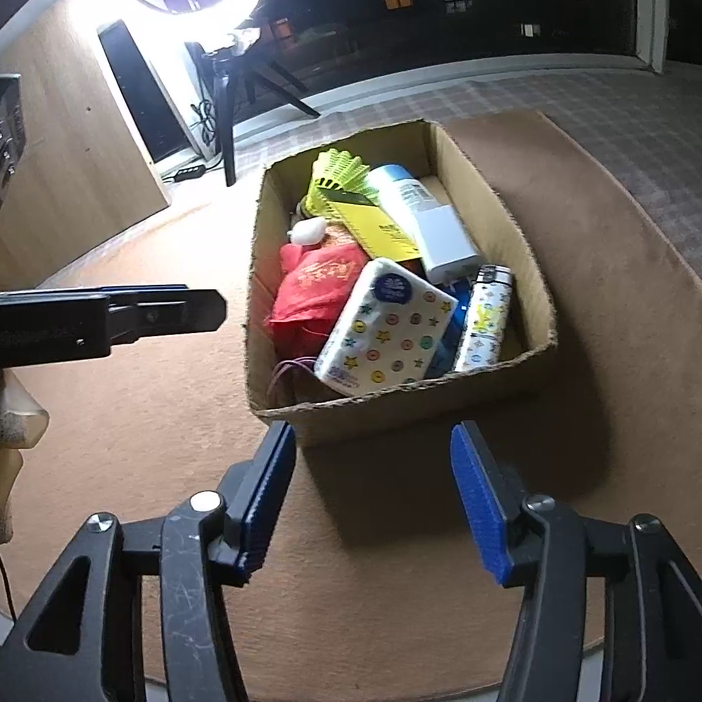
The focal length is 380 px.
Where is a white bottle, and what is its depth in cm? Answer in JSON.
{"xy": [406, 193], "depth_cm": 28.2}
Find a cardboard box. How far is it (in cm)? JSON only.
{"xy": [400, 395], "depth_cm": 16.9}
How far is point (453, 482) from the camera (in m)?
0.195
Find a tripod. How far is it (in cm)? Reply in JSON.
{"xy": [224, 111], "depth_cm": 40.4}
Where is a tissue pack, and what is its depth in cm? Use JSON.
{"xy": [388, 333], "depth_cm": 19.3}
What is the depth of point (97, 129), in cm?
36.2
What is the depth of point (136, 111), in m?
0.454
